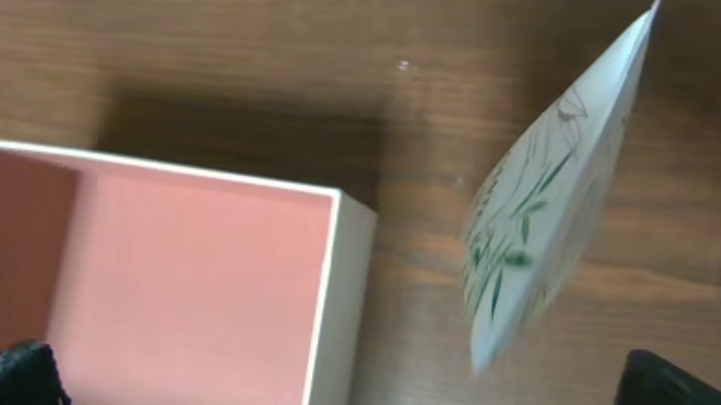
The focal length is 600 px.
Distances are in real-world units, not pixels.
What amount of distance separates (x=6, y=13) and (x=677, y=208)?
1.405 ft

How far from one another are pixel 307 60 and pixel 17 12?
212 millimetres

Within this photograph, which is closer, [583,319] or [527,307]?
[527,307]

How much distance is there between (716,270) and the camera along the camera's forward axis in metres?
0.295

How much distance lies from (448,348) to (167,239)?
0.170 metres

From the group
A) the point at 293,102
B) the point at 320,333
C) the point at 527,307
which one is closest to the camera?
the point at 527,307

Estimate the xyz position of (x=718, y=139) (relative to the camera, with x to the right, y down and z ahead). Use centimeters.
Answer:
(17.6, -3.1, 30.2)

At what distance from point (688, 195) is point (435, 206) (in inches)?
4.85

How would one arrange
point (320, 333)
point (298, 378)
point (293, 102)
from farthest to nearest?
point (293, 102)
point (298, 378)
point (320, 333)

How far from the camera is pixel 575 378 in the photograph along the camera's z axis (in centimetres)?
30.1

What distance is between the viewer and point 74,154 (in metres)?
0.264

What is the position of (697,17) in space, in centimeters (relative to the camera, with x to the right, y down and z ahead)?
(17.2, -9.5, 31.0)

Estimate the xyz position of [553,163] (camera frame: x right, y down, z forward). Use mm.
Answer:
(40, -8, 128)

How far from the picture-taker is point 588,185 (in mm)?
126

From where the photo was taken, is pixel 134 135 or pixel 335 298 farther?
pixel 134 135

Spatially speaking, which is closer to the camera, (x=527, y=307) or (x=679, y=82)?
(x=527, y=307)

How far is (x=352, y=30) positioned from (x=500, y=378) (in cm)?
20.5

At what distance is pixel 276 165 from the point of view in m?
0.342

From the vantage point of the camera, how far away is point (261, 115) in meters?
0.348

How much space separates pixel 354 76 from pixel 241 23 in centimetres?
8.0

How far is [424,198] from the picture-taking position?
0.325 meters

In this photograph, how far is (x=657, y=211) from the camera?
0.995ft

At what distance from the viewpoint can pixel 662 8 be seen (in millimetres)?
314
